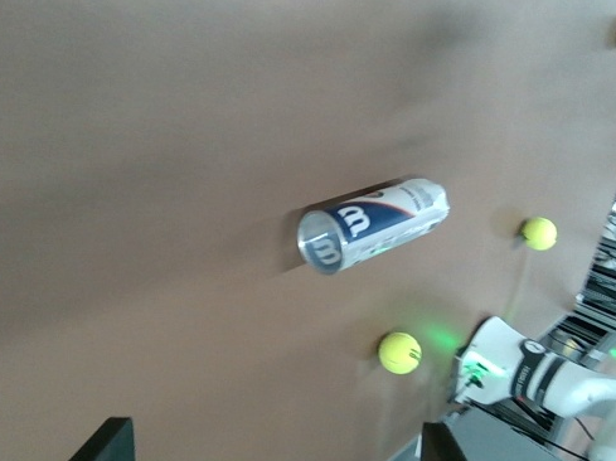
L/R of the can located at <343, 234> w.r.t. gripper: Right.
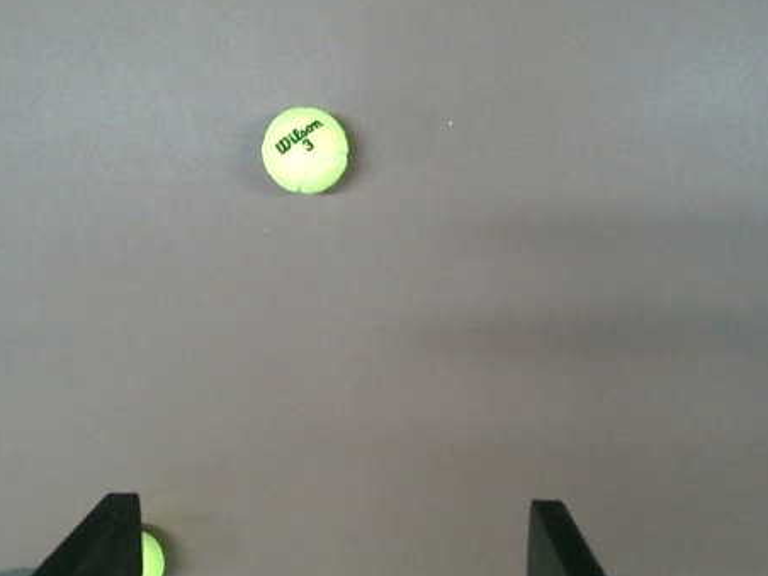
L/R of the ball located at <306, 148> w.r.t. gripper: Left.
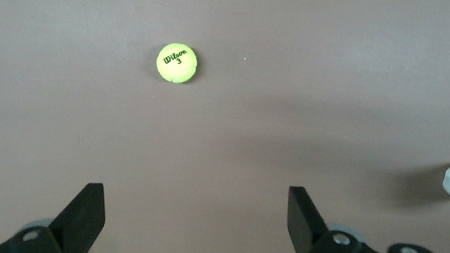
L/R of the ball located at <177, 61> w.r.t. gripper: Left.
